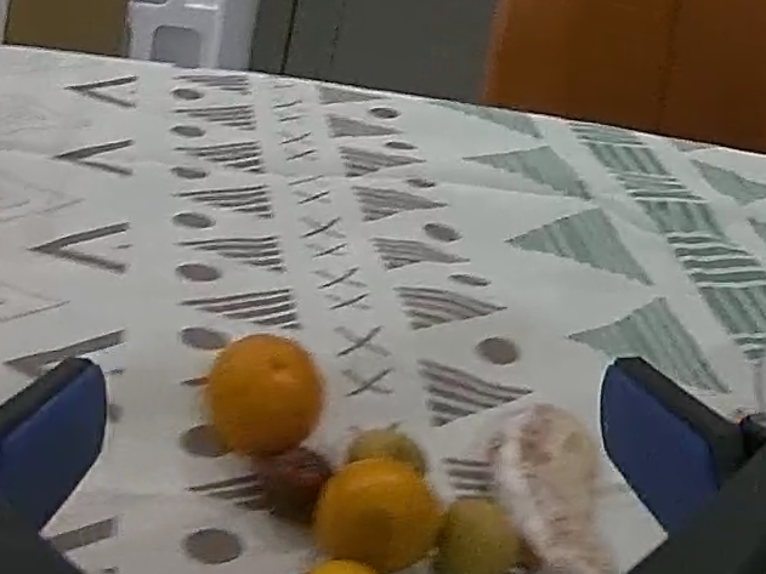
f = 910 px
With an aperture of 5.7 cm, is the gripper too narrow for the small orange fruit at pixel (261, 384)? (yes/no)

no

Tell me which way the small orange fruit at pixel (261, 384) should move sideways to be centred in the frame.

right

